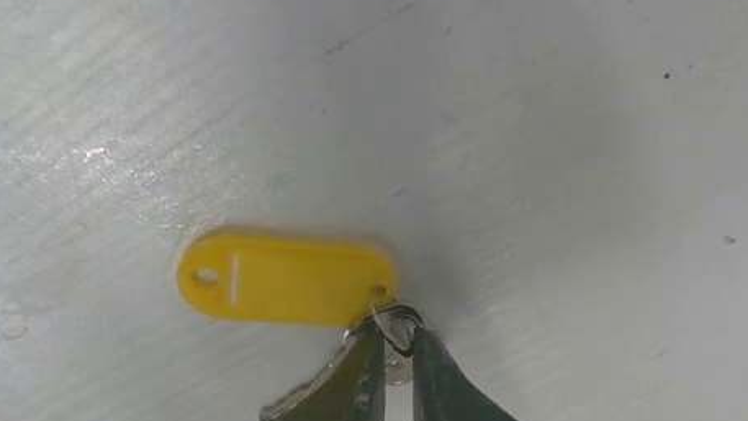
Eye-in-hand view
Question: What is the maximum extent of the yellow-capped key in metres? Digits only.
Answer: 0.049

